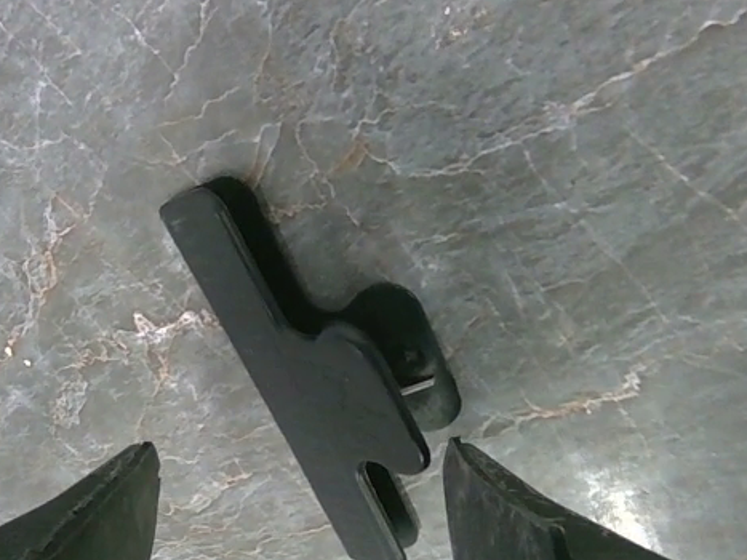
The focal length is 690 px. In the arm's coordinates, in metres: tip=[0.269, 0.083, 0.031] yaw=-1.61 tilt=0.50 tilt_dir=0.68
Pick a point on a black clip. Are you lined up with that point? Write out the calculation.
Black clip: pixel (347, 370)
Spot straight below the gripper: (318, 430)
Offset right in the image ≈ 0.008 m
Offset up in the image ≈ 0.019 m
Image right, in the arm's axes = (cos(yaw), sin(yaw)) = (cos(-1.61), sin(-1.61)) = (-0.039, -0.999)
Image up, in the arm's axes = (-sin(yaw), cos(yaw)) = (0.999, -0.039)
Move = offset right * image right + offset up * image up = 0.008 * (-0.039, -0.999) + 0.019 * (0.999, -0.039) = (0.019, -0.009) m
New position = tip + move = (0.269, 0.083) + (0.019, -0.009) = (0.288, 0.074) m
Distance to move = sqrt(0.019^2 + (-0.009)^2) = 0.021 m
Lined up (within 0.02 m)? 0.021 >= 0.02, so no
